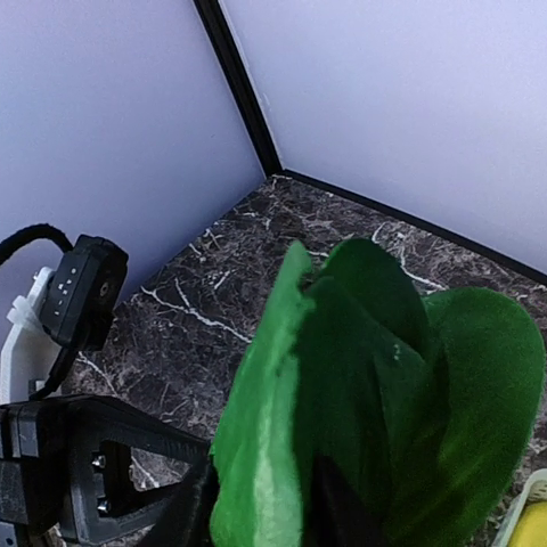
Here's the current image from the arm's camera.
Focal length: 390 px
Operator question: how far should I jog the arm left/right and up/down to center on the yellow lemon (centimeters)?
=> right by 23.7 / down by 19.9
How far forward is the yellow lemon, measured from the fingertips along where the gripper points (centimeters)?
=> 4.8
